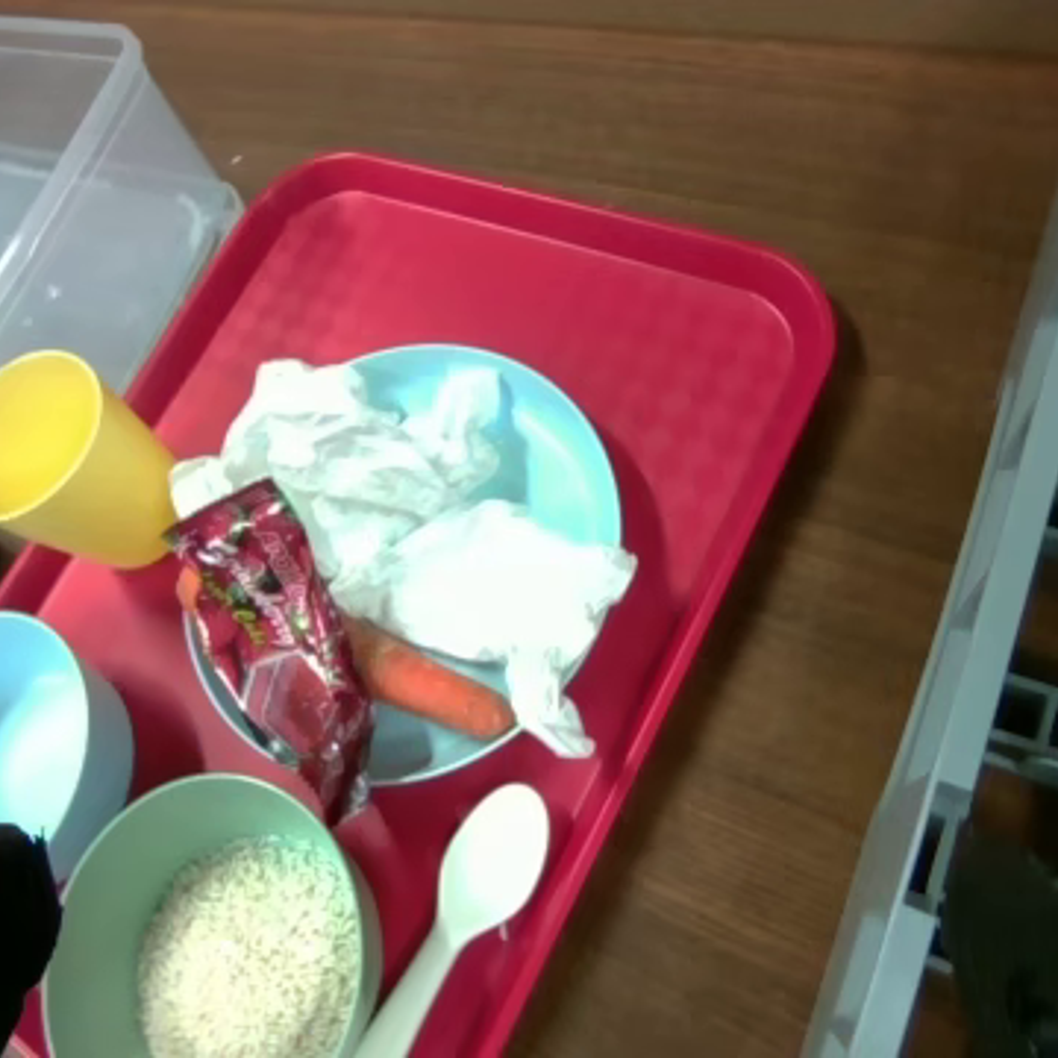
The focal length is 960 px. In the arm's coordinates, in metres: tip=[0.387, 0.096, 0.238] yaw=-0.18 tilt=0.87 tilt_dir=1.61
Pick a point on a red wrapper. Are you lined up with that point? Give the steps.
Red wrapper: at (271, 630)
Where the gripper would land if it went straight down: (689, 927)
Offset right in the image ≈ -0.144 m
Offset up in the image ≈ 0.103 m
Image right, in the arm's axes = (cos(yaw), sin(yaw)) = (cos(-0.18), sin(-0.18)) = (0.984, -0.179)
Image up, in the arm's axes = (-sin(yaw), cos(yaw)) = (0.179, 0.984)
Move = offset right × image right + offset up × image up = -0.144 × (0.984, -0.179) + 0.103 × (0.179, 0.984) = (-0.123, 0.127) m
Target = tip + move = (0.387, 0.096) + (-0.123, 0.127) = (0.264, 0.223) m
Length of the move = √((-0.123)² + 0.127²) = 0.177 m
Lined up (within 0.02 m)? 0.177 ≥ 0.02, so no
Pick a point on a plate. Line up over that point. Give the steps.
Plate: at (551, 480)
Where the gripper would land if it went straight down: (689, 927)
Offset right in the image ≈ -0.042 m
Offset up in the image ≈ 0.166 m
Image right, in the arm's axes = (cos(yaw), sin(yaw)) = (cos(-0.18), sin(-0.18)) = (0.984, -0.179)
Image up, in the arm's axes = (-sin(yaw), cos(yaw)) = (0.179, 0.984)
Move = offset right × image right + offset up × image up = -0.042 × (0.984, -0.179) + 0.166 × (0.179, 0.984) = (-0.012, 0.171) m
Target = tip + move = (0.387, 0.096) + (-0.012, 0.171) = (0.375, 0.267) m
Length of the move = √((-0.012)² + 0.171²) = 0.171 m
Lined up already (within 0.02 m)? 0.171 ≥ 0.02, so no
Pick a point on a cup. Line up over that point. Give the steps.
Cup: at (27, 468)
Where the gripper would land if it went straight down: (689, 927)
Offset right in the image ≈ -0.263 m
Offset up in the image ≈ 0.181 m
Image right, in the arm's axes = (cos(yaw), sin(yaw)) = (cos(-0.18), sin(-0.18)) = (0.984, -0.179)
Image up, in the arm's axes = (-sin(yaw), cos(yaw)) = (0.179, 0.984)
Move = offset right × image right + offset up × image up = -0.263 × (0.984, -0.179) + 0.181 × (0.179, 0.984) = (-0.226, 0.225) m
Target = tip + move = (0.387, 0.096) + (-0.226, 0.225) = (0.161, 0.321) m
Length of the move = √((-0.226)² + 0.225²) = 0.319 m
Lined up already (within 0.02 m)? 0.319 ≥ 0.02, so no
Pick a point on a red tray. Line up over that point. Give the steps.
Red tray: at (380, 254)
Where the gripper would land if it went straight down: (689, 927)
Offset right in the image ≈ -0.125 m
Offset up in the image ≈ 0.303 m
Image right, in the arm's axes = (cos(yaw), sin(yaw)) = (cos(-0.18), sin(-0.18)) = (0.984, -0.179)
Image up, in the arm's axes = (-sin(yaw), cos(yaw)) = (0.179, 0.984)
Move = offset right × image right + offset up × image up = -0.125 × (0.984, -0.179) + 0.303 × (0.179, 0.984) = (-0.069, 0.321) m
Target = tip + move = (0.387, 0.096) + (-0.069, 0.321) = (0.318, 0.417) m
Length of the move = √((-0.069)² + 0.321²) = 0.328 m
Lined up already (within 0.02 m)? 0.328 ≥ 0.02, so no
